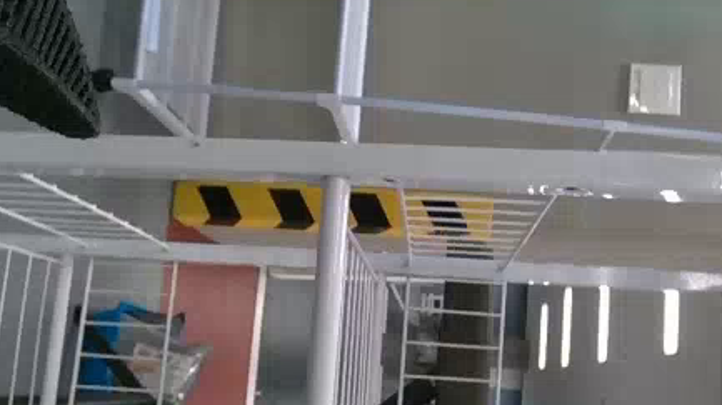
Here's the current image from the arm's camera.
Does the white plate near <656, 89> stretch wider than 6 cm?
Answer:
Yes
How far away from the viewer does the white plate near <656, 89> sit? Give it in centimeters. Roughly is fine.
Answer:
154 cm
